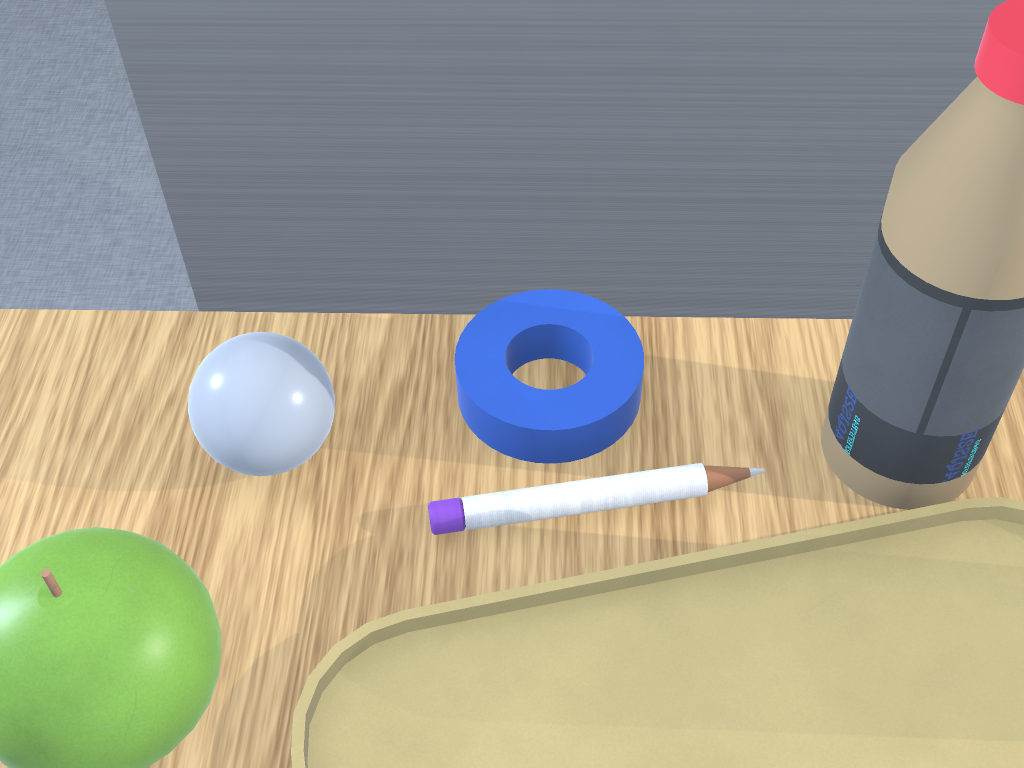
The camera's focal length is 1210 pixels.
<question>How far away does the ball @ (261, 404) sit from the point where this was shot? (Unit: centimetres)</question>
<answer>39.5</answer>
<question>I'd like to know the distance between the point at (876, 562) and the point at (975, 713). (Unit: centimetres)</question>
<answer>5.7</answer>
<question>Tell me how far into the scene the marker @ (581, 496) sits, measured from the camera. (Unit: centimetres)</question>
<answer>40.9</answer>
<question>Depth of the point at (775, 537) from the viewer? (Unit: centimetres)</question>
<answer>39.7</answer>
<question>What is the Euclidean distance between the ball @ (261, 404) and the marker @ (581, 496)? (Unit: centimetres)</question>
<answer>11.0</answer>
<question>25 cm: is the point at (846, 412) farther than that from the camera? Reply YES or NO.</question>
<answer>YES</answer>
